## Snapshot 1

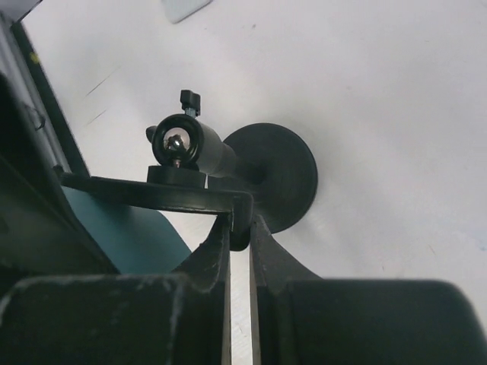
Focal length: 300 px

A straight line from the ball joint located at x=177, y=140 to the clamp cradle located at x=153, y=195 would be 0.027 m long.
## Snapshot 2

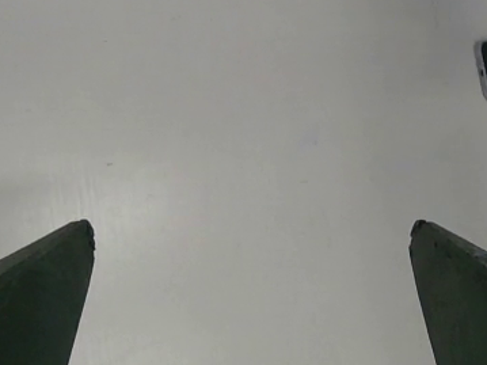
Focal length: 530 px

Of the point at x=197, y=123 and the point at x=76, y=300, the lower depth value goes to the point at x=76, y=300.
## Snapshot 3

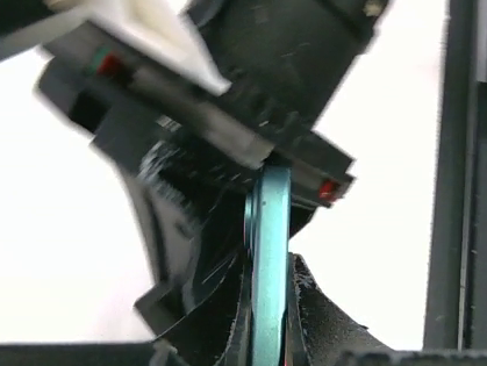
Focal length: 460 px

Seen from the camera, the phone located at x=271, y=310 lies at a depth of 0.097 m.
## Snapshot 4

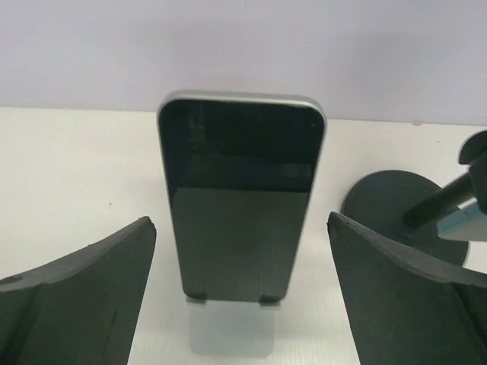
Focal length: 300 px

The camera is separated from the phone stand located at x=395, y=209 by 0.267 m.
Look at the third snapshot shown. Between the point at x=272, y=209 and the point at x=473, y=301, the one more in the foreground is the point at x=272, y=209.
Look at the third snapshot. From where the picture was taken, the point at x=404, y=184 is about 0.401 m away.
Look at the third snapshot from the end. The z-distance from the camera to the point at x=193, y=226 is 0.394 m.
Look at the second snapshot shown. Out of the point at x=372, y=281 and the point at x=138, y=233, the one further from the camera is the point at x=372, y=281.
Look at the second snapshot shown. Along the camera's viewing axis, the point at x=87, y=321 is 0.350 m out.
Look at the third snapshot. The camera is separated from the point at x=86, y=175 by 0.393 m.
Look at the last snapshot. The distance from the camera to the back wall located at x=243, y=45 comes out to 0.257 m.
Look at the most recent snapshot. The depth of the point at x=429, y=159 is 0.309 m.
